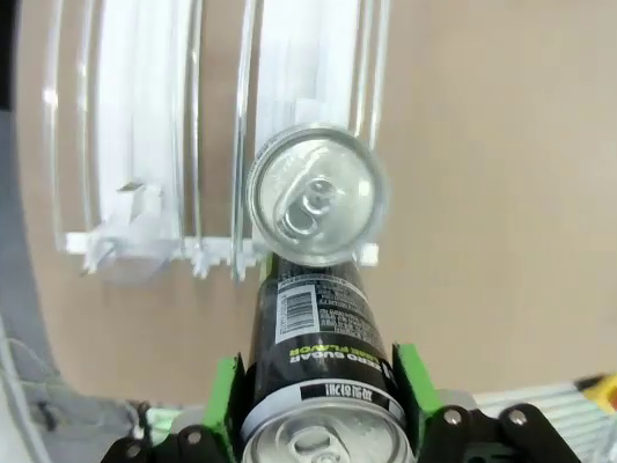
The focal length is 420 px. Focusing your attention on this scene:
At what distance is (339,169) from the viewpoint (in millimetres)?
159

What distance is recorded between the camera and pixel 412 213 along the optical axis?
0.321 m

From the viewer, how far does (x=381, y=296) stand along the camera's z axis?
34.2 centimetres

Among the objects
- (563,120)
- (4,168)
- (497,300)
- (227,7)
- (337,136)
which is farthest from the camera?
(4,168)

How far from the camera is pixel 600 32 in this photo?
0.279 metres

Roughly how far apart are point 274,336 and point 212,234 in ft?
0.611

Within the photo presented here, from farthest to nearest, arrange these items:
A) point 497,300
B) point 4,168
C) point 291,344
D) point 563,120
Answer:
point 4,168 → point 497,300 → point 563,120 → point 291,344

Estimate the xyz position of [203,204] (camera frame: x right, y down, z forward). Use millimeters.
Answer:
(-78, -21, 302)

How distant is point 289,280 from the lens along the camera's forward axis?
0.170 metres

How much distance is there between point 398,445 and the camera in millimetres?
109

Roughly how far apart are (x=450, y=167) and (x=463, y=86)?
0.211ft

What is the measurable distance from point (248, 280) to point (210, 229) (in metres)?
0.052

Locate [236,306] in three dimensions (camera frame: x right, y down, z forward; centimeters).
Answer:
(-5.9, 6.1, 33.4)

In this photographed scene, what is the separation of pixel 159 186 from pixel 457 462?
0.884 ft

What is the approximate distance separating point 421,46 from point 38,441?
79.10 inches

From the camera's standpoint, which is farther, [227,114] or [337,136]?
[227,114]

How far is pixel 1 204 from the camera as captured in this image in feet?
3.811

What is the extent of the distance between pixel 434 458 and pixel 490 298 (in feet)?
0.988

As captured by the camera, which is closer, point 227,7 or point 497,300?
point 227,7

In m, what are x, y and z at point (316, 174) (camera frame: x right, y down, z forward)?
(0.003, -0.022, 0.159)

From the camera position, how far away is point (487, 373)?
1.244 ft

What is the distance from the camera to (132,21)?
0.838 ft

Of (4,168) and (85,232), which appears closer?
(85,232)
